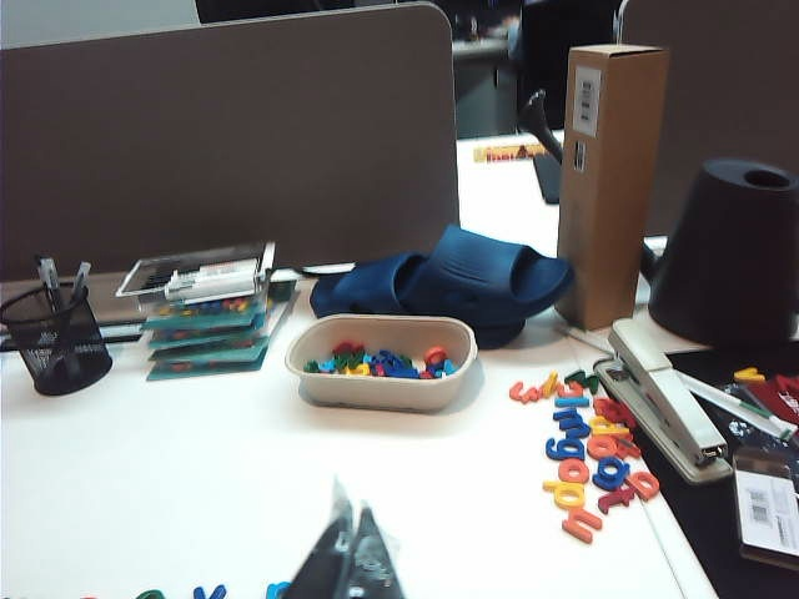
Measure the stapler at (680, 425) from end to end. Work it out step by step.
Physical span ~ 15.0 cm
Opposite edges: (609, 341), (725, 477)
Span in pixels = sqrt((725 - 609)**2 + (477 - 341)**2) = 179 px
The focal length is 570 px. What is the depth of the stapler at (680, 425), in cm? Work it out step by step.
Distance from the camera = focal length * physical span / span in pixels = 570 * 15.0 / 179 = 47.8 cm
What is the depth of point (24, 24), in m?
2.302
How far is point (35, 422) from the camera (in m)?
0.598
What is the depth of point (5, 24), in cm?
230.0
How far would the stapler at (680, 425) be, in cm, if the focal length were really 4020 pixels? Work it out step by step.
Distance from the camera = focal length * physical span / span in pixels = 4020 * 15.0 / 179 = 336.9 cm
